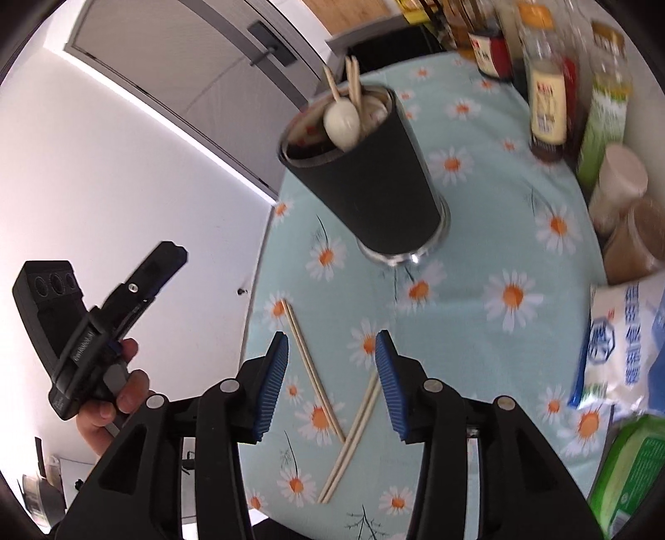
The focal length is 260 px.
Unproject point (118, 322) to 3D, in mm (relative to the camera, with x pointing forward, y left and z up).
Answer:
(120, 136, -30)

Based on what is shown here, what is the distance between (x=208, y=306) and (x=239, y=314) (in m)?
0.247

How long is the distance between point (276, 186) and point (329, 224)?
1.526 metres

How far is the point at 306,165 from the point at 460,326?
0.640ft

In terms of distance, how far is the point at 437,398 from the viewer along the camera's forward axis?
0.068 m

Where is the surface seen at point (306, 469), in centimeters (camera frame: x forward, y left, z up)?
(23.8, 2.8, -22.9)

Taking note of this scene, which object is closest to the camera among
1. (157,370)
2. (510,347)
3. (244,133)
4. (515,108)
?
(510,347)

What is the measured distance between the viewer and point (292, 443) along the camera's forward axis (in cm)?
26.1

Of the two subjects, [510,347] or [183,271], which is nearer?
[510,347]

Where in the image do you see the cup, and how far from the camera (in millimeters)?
[370,179], 168 millimeters

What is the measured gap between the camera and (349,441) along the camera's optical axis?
228mm

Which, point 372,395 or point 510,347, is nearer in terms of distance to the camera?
point 510,347

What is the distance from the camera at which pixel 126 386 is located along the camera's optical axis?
140 millimetres

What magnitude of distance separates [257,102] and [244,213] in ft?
2.670

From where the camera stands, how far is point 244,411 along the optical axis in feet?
0.226

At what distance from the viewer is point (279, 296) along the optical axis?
1.169ft

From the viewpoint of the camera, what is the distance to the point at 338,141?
0.676ft

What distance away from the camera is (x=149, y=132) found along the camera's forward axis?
1.030m
